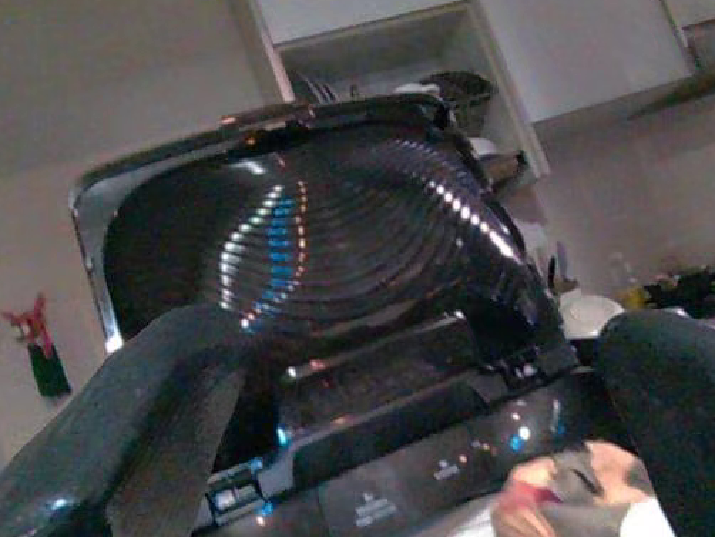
Q1. From this vantage point, how far off is the spot at x=257, y=185? (Unit: inches) Reply in plain English.
A1. About 26.2 inches.

Q2. What distance is there between the spot at x=259, y=180 and the spot at x=408, y=345? (Unit: inches) Reply in plain English.
A2. Roughly 10.0 inches.

Q3. Which is nearest the camera out of the spot at x=408, y=345 and the spot at x=603, y=449? Reply in plain English.
A3. The spot at x=603, y=449 is nearer.

Q4. Which of the spot at x=513, y=480 and the spot at x=409, y=500 is at the greater distance from the camera? Reply in plain English.
A4. That's the spot at x=409, y=500.

Q5. I'd like the distance from the camera to the spot at x=259, y=180. (Unit: inches) Reply in plain English.
A5. Estimated at 26.3 inches.

Q6. Can you measure the spot at x=409, y=500 to the spot at x=262, y=272? (Unit: inches) Reply in plain English.
A6. roughly 11.9 inches

